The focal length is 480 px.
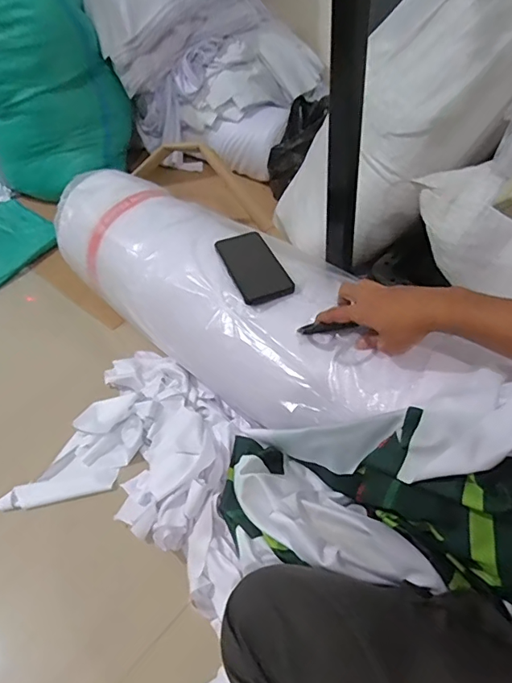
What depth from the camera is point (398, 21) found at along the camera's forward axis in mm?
753

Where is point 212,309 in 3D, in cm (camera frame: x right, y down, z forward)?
(-6.5, -4.8, 72.9)

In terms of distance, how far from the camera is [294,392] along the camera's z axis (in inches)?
25.37

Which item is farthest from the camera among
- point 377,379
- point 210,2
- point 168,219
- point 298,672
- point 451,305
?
point 210,2

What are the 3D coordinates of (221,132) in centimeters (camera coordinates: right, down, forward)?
(-9.2, -56.3, 130.2)

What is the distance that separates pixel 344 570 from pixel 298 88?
124.7cm

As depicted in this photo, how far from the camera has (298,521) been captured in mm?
576

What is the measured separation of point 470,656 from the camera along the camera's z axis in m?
0.438

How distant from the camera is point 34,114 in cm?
121.5

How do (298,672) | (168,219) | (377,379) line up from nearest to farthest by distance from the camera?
(298,672) < (377,379) < (168,219)

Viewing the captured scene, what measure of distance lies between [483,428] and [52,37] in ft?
4.006

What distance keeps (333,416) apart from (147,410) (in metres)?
0.302

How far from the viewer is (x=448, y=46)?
64.0 centimetres

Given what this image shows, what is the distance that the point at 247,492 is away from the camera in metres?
0.612

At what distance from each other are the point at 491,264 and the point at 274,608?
46.5 centimetres

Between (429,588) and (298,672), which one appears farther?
(429,588)

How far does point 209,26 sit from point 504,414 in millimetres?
1214

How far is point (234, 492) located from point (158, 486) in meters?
0.115

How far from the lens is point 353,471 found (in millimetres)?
578

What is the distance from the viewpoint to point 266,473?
0.629 meters

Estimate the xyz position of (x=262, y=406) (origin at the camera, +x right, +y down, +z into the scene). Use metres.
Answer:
(0.010, 0.092, 0.684)

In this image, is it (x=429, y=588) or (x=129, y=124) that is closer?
(x=429, y=588)

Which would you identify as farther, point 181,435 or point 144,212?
point 144,212
